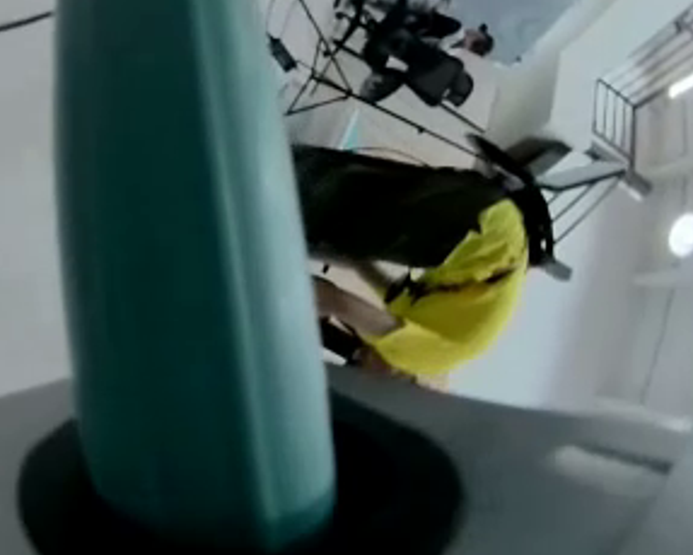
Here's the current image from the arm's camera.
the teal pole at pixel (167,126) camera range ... 2.0 inches
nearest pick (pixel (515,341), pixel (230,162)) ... pixel (230,162)
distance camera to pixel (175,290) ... 2.1 inches
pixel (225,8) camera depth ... 2.1 inches
